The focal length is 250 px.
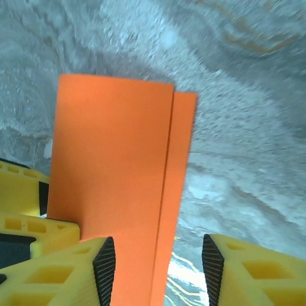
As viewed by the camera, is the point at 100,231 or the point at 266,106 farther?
the point at 100,231

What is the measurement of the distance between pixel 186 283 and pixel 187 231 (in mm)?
32

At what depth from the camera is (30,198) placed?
0.610 ft

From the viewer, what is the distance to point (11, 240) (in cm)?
11.4

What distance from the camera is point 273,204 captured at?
0.412ft

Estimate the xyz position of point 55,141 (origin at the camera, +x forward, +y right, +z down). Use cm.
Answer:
(16.0, -6.2, -0.7)

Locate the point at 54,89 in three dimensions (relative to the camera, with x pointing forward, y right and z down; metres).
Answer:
(0.205, -0.081, -0.053)

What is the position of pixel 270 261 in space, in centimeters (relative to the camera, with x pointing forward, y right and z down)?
(6.9, 3.3, 3.1)

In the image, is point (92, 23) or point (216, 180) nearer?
point (216, 180)

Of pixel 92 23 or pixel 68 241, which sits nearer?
pixel 68 241

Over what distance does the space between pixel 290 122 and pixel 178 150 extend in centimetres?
6.1

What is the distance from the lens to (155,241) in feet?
0.519

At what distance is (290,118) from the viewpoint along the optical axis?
12.1 cm

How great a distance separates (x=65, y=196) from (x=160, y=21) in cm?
12.5

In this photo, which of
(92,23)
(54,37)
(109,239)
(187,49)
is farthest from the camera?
(54,37)

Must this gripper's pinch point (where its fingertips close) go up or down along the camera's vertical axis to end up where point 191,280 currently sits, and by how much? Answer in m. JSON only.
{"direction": "down", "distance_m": 0.041}

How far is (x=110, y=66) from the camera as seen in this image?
17.5cm

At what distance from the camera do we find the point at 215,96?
139 mm

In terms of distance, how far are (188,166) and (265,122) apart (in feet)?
0.158

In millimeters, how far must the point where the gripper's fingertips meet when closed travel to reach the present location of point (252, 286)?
42

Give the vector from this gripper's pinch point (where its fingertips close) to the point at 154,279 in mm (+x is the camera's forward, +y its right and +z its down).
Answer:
(68, -1, 47)

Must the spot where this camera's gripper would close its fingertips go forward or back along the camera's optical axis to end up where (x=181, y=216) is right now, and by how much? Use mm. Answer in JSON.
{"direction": "forward", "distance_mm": 58}

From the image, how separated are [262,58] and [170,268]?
13.2cm

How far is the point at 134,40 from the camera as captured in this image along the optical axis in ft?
0.541

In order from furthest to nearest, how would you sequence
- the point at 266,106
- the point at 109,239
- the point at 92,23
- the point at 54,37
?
1. the point at 54,37
2. the point at 92,23
3. the point at 266,106
4. the point at 109,239

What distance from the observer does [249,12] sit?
0.129 meters

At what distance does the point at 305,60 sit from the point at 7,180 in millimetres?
196
